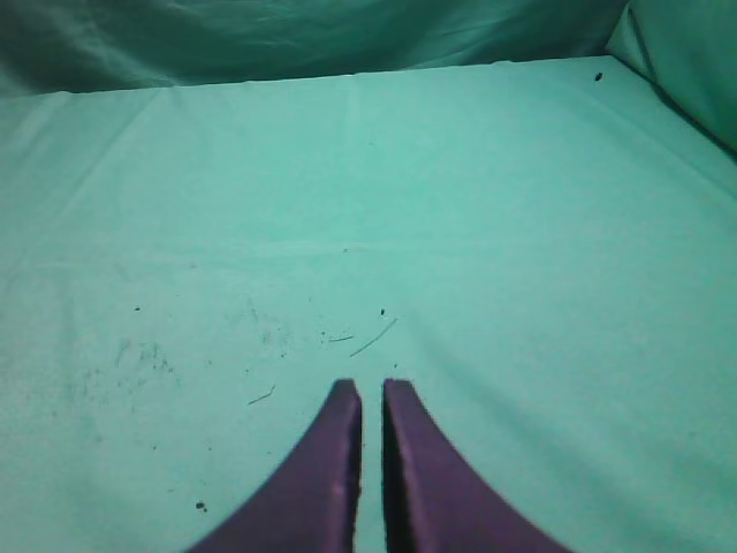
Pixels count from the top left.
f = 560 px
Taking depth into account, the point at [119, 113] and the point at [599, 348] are 21 inches apart.
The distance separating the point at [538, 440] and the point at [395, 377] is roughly 3 inches.
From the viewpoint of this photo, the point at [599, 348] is 11 inches away.
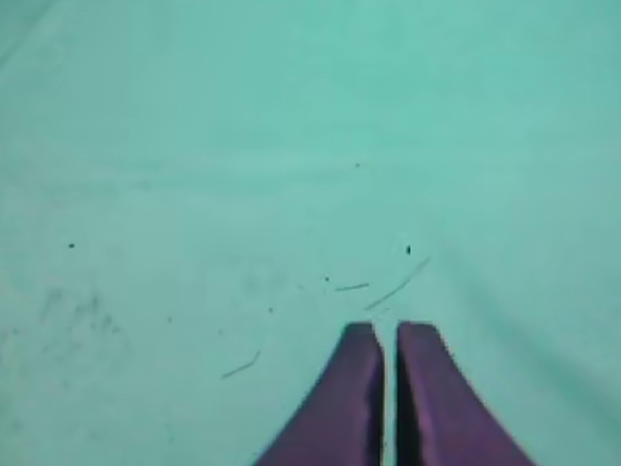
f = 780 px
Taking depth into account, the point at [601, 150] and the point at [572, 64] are 3 inches apart.
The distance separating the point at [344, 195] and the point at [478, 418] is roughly 11 inches.
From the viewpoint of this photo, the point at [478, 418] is 3 inches away.
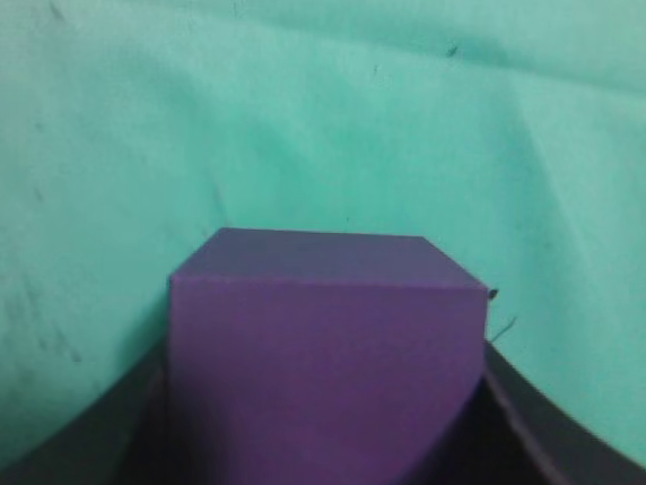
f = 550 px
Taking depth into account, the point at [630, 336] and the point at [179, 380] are 6 inches apart.
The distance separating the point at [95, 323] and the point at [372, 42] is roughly 5 inches.
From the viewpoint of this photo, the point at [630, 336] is 7 inches away.
